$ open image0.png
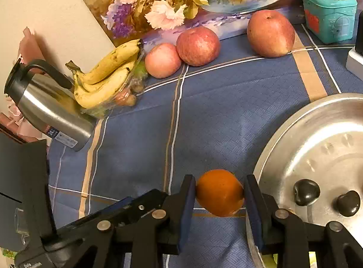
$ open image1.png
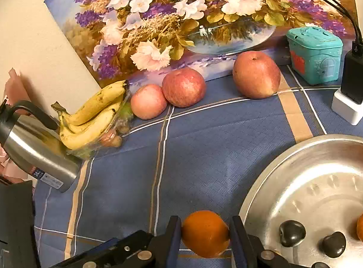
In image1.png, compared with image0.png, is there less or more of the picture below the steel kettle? less
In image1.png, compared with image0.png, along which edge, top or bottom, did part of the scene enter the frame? top
